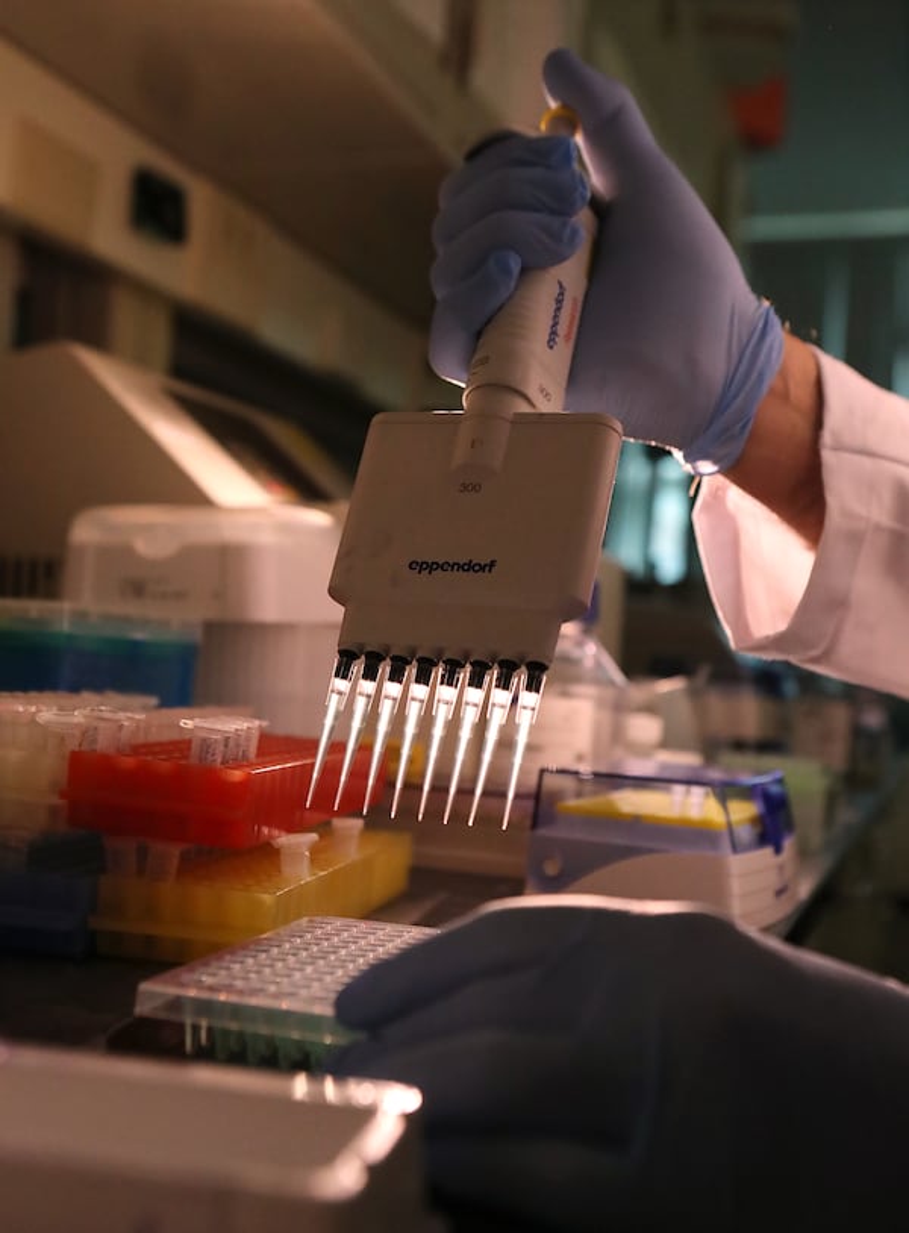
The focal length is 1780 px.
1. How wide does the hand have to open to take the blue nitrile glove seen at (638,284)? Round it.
12 cm
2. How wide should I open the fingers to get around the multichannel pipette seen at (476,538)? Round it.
7 cm
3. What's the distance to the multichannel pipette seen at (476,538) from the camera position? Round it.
53 cm
